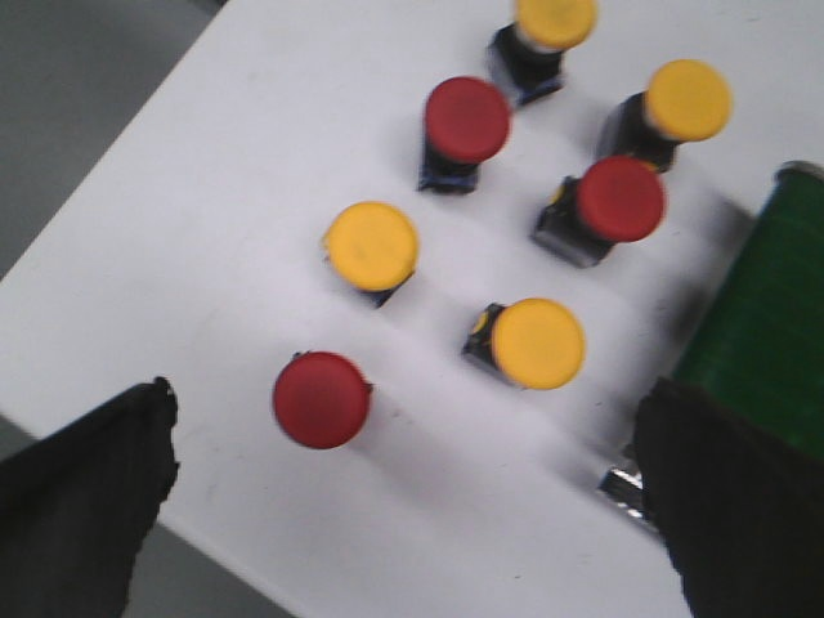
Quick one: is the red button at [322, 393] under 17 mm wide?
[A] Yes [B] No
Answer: [B]
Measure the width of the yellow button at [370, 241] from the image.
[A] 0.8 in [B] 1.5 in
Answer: [B]
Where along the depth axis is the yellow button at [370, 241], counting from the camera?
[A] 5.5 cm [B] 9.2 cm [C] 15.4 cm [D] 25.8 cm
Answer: [D]
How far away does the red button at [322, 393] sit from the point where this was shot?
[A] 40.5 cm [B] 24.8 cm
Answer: [B]
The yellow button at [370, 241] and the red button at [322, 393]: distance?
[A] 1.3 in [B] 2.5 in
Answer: [B]
